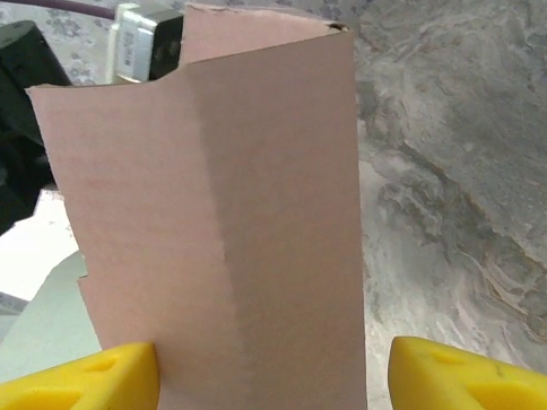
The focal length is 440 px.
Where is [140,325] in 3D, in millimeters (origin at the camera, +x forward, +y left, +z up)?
(94, 28, -26)

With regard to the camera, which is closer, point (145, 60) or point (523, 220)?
point (145, 60)

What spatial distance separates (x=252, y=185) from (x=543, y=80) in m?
0.47

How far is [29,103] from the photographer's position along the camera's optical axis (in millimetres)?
286

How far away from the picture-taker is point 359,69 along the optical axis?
669 mm

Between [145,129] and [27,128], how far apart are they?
0.27m

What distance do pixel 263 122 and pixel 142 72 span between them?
21.1cm

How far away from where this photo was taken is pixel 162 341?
0.303 ft

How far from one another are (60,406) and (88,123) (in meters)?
0.05

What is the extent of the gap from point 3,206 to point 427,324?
369 millimetres

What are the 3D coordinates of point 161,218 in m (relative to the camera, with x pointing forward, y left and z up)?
(0.078, 0.020, -0.002)

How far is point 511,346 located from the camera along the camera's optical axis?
35.1cm

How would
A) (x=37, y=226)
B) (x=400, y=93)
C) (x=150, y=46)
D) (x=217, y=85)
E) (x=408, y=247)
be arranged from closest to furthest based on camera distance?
1. (x=217, y=85)
2. (x=150, y=46)
3. (x=408, y=247)
4. (x=400, y=93)
5. (x=37, y=226)

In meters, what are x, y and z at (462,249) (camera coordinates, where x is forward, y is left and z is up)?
(0.418, -0.178, -0.041)

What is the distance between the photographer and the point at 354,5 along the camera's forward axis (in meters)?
0.77

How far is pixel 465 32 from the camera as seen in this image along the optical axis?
0.54 m

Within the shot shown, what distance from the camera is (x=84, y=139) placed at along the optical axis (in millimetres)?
79

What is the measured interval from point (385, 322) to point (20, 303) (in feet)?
2.01

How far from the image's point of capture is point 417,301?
1.401 ft

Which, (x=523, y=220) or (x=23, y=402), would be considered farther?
(x=523, y=220)

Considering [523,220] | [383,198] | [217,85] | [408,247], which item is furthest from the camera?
[383,198]

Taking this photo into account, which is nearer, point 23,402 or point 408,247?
point 23,402

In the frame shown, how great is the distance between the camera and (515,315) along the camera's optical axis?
1.177ft
